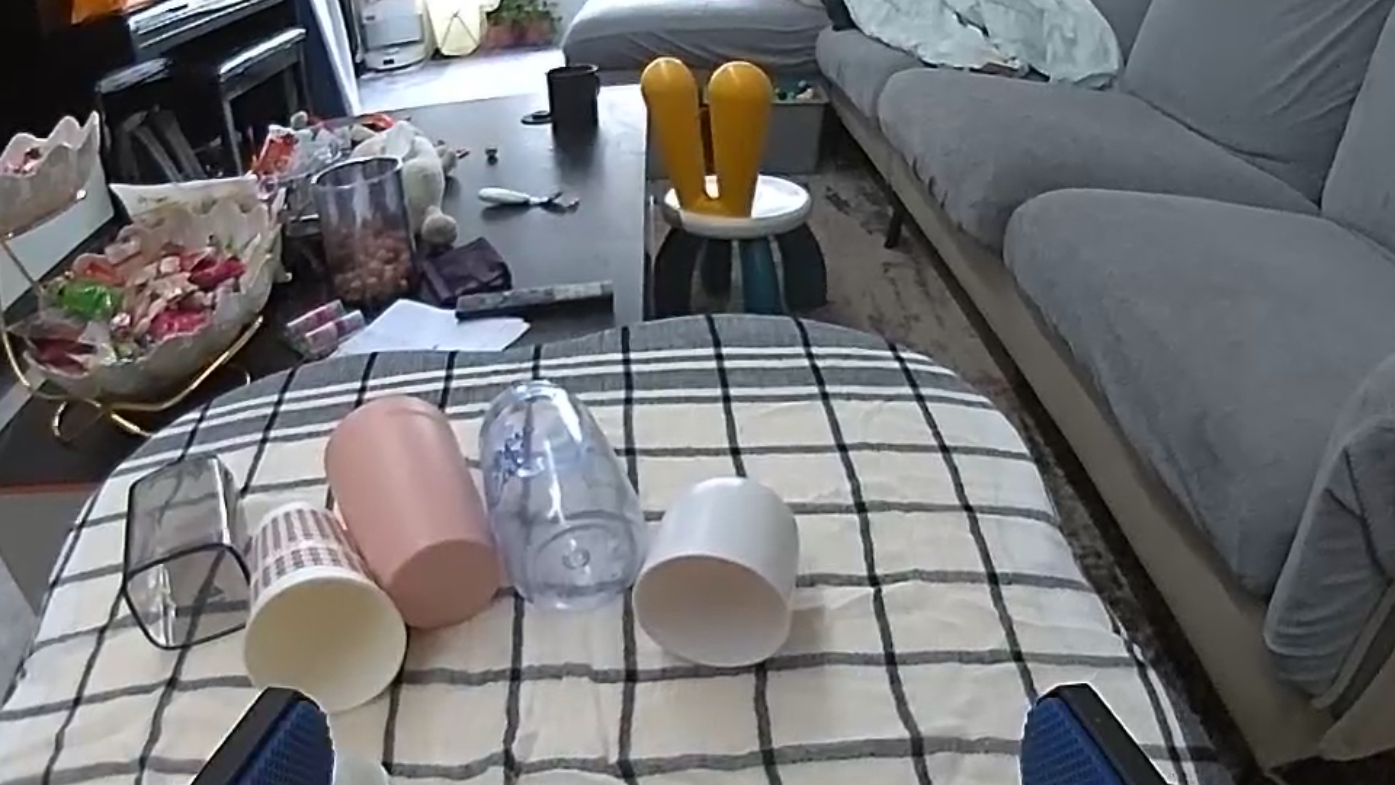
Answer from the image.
Given a maximum jaw aperture of 0.03 m, is the white cup near x=722, y=560 too wide to be grasped between the jaws? Write 1 for yes and 0 for no.
1

Given that the white cup near x=722, y=560 won't move, must the pink cup near x=409, y=500 go left or right to reach it?
right

